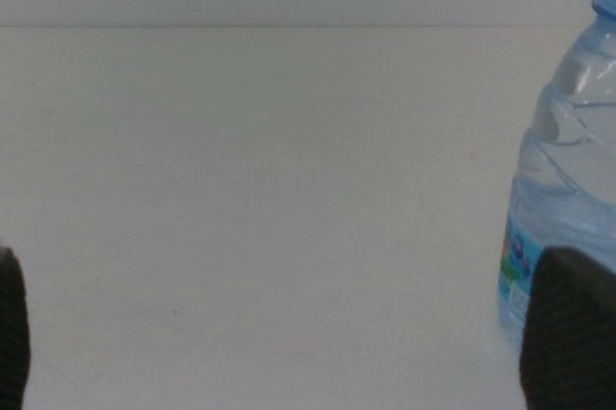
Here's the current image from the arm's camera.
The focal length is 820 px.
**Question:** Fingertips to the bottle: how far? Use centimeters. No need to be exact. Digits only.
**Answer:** 19

